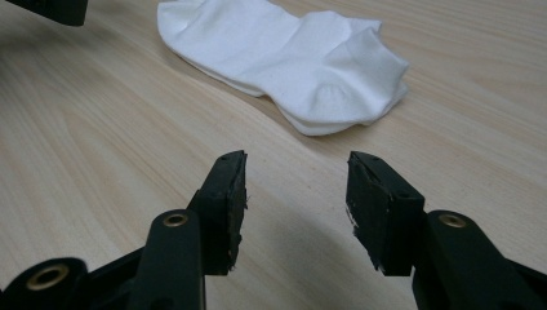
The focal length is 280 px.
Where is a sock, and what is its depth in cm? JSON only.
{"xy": [314, 61], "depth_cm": 17.5}
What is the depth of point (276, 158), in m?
0.15
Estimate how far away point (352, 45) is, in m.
0.16
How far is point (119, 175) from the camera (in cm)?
15.2
